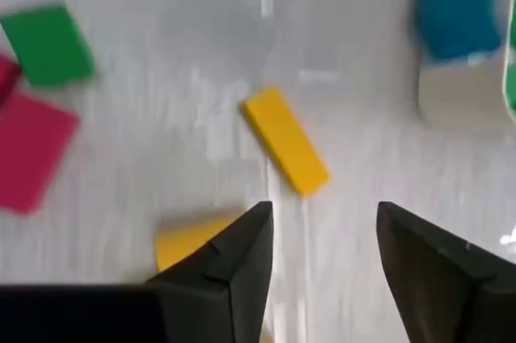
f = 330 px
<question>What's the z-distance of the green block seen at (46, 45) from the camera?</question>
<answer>16.8 cm.</answer>
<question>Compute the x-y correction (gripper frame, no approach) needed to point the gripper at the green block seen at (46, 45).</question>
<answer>Left by 13.6 cm / up by 5.3 cm.</answer>
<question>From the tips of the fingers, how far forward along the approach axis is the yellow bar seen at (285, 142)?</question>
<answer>11.2 cm.</answer>
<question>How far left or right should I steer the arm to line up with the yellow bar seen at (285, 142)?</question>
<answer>Left by 1.3 cm.</answer>
